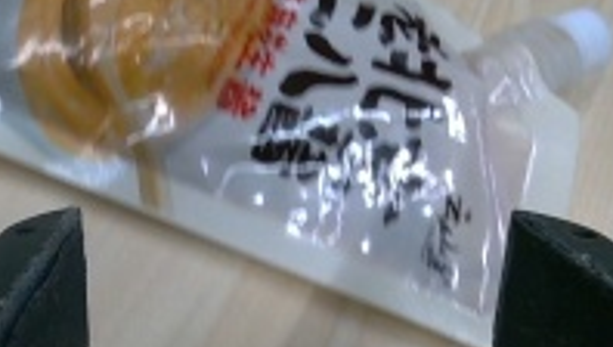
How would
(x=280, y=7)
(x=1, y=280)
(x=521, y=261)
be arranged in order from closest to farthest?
(x=1, y=280) < (x=521, y=261) < (x=280, y=7)

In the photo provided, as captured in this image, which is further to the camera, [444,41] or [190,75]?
[444,41]

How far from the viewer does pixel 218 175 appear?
0.142 meters

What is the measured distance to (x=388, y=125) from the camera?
15.0 centimetres

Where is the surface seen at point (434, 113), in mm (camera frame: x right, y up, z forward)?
(28, 13, 154)

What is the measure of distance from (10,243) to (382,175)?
3.43 inches

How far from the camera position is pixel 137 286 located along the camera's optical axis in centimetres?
13.7

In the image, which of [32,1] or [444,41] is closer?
[32,1]

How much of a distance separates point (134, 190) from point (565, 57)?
0.360 ft

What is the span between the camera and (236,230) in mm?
143

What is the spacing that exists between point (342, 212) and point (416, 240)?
17 millimetres

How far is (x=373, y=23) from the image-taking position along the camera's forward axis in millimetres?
163

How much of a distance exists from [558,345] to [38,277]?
64mm

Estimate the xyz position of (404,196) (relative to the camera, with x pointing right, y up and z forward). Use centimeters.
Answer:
(2.1, -0.5, 14.8)

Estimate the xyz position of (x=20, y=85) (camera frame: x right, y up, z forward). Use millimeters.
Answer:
(-61, 19, 139)

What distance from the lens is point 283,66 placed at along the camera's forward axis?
5.89 inches

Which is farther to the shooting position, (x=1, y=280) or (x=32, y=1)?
(x=32, y=1)

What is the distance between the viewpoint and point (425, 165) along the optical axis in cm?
15.0

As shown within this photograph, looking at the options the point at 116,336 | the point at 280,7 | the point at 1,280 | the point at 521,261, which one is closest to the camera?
the point at 1,280

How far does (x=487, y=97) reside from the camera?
16.1 centimetres

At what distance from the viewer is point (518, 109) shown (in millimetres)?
163

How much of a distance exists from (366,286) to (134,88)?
6.5 centimetres
